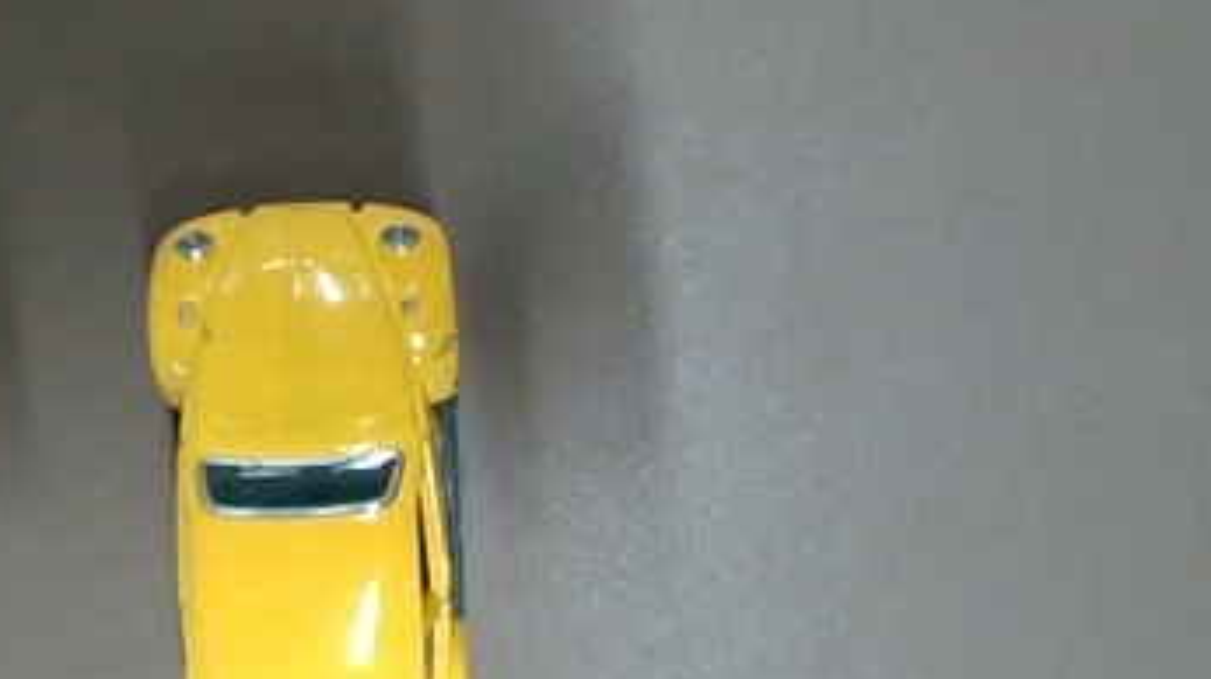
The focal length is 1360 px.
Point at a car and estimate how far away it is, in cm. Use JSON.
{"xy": [313, 561], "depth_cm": 18.3}
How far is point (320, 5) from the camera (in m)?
0.217
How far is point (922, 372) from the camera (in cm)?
22.5
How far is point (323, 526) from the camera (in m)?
0.183
